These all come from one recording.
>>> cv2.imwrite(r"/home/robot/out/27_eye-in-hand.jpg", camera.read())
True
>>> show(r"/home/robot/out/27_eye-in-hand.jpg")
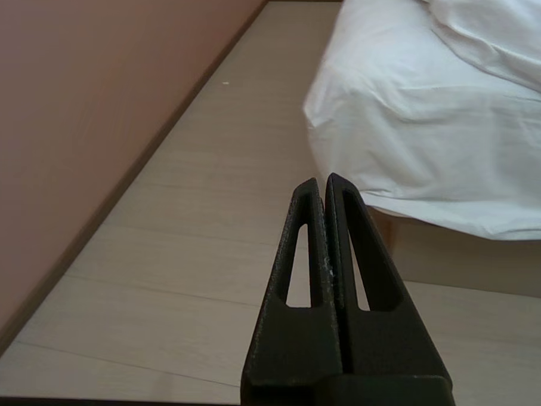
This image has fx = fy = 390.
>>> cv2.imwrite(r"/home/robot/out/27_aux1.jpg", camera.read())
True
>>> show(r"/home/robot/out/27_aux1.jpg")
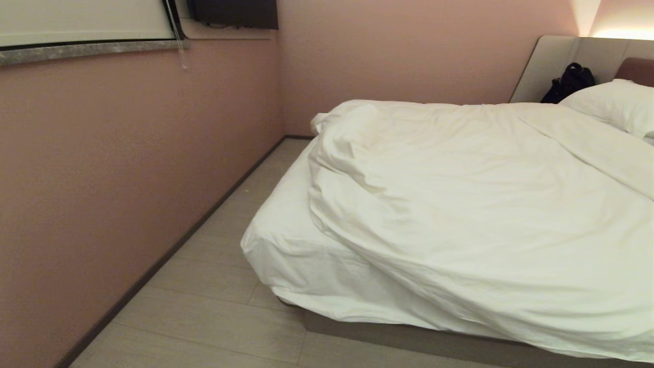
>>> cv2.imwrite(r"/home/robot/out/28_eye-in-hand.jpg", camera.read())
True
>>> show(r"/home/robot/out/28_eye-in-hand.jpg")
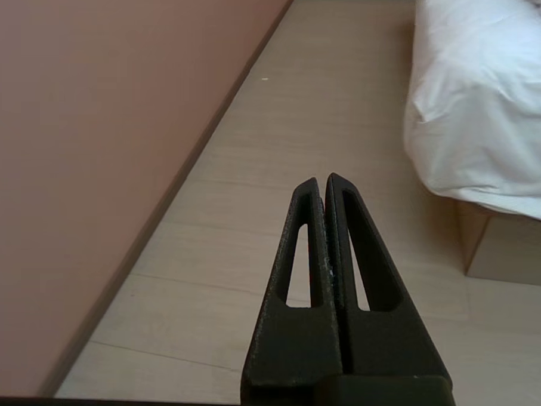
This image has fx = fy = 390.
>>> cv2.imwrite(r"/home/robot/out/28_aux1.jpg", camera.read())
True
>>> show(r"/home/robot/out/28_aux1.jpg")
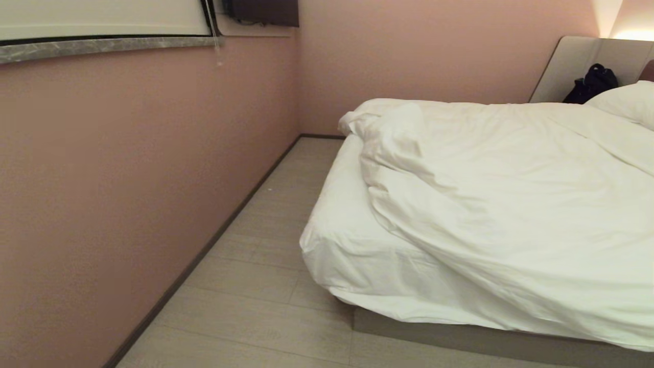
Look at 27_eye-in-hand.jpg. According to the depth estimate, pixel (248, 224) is one thousand one hundred eighty-three millimetres from the camera.
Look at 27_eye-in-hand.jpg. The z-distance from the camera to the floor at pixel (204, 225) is one thousand one hundred ninety-five millimetres.
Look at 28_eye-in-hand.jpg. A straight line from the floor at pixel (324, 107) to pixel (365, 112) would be one hundred seventy-two millimetres long.
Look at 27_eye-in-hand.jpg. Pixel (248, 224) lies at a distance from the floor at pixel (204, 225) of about one hundred thirty-five millimetres.
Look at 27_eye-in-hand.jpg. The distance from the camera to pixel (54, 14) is one thousand twelve millimetres.
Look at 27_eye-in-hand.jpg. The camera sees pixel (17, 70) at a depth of nine hundred twenty-seven millimetres.
